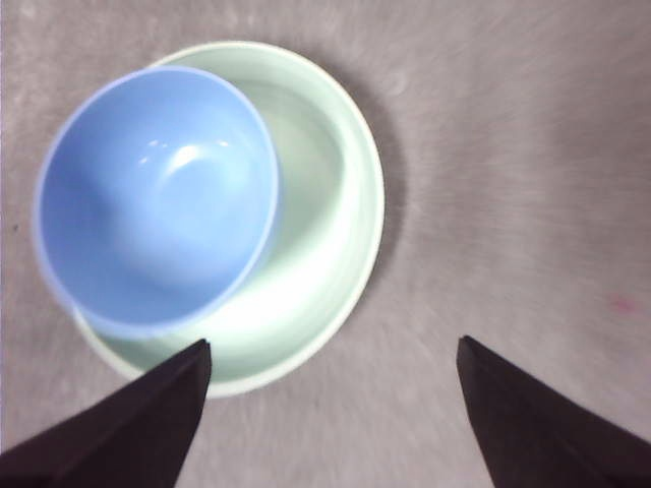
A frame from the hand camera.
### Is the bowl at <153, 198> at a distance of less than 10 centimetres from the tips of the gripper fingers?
no

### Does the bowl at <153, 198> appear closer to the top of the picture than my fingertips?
yes

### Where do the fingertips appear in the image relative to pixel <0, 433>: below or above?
above

